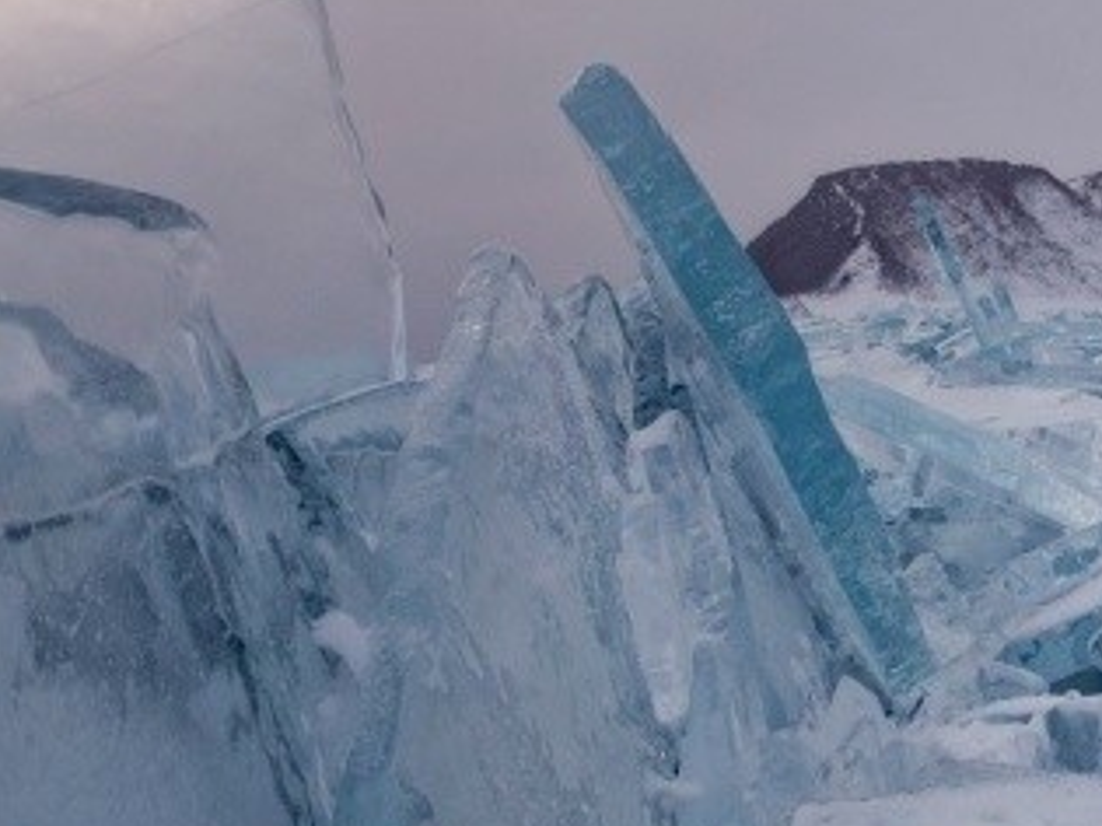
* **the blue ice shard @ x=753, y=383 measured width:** 0.17 meters
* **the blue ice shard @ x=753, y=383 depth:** 2.01 meters
